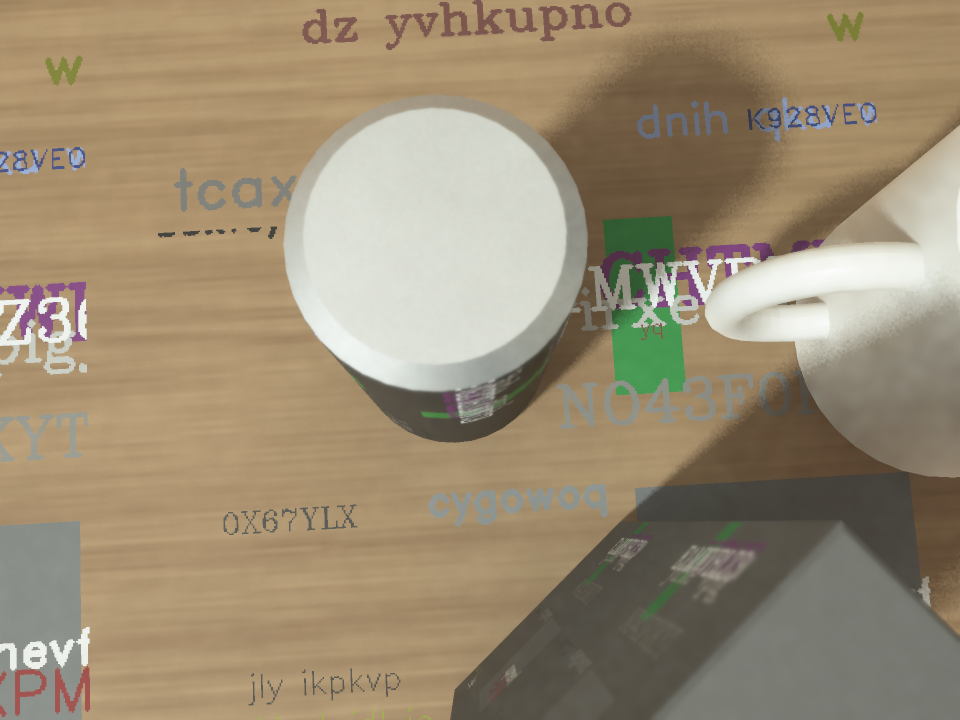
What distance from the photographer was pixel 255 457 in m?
0.321

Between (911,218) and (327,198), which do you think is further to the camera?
(911,218)

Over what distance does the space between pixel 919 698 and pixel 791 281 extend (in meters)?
0.128

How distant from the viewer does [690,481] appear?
320 mm

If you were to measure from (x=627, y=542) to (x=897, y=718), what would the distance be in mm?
145

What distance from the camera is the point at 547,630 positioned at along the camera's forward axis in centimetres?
25.2

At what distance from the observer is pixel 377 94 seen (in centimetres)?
33.7

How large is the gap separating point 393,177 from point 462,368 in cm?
3.5

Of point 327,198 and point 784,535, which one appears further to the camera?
point 327,198

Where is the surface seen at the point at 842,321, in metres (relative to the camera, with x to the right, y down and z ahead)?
(0.091, -0.010, 0.284)

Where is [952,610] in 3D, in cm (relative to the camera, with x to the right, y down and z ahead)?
(13.2, 7.0, 31.5)

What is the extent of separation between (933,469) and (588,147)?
0.132 m

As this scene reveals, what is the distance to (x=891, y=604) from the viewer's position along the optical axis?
0.398 ft

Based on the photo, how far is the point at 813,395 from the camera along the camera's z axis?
1.058 feet

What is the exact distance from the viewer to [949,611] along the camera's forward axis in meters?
0.315

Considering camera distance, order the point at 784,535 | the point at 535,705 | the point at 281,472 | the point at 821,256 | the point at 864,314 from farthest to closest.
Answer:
the point at 281,472
the point at 864,314
the point at 821,256
the point at 535,705
the point at 784,535

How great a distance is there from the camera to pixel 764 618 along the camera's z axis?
121 millimetres

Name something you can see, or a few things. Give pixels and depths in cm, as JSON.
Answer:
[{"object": "mug", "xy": [873, 338], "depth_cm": 26.6}]
